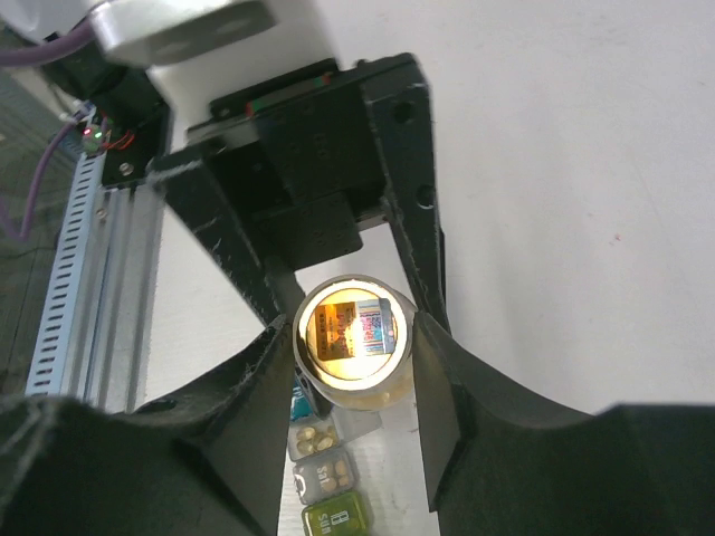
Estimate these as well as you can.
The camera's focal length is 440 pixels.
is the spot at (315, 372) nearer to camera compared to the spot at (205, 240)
Yes
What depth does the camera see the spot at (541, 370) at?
The range from the camera to the spot at (541, 370) is 13 inches.
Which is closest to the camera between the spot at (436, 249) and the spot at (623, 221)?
In the comparison between the spot at (436, 249) and the spot at (623, 221), the closer to the camera is the spot at (436, 249).
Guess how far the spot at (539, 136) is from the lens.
The estimated depth of the spot at (539, 136) from the camera is 16 inches.
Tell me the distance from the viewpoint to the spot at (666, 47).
From the look of it, the spot at (666, 47) is 16 inches from the camera.
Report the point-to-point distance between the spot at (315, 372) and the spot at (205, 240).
The vector from the spot at (315, 372) to the spot at (205, 240) has a length of 4 inches.
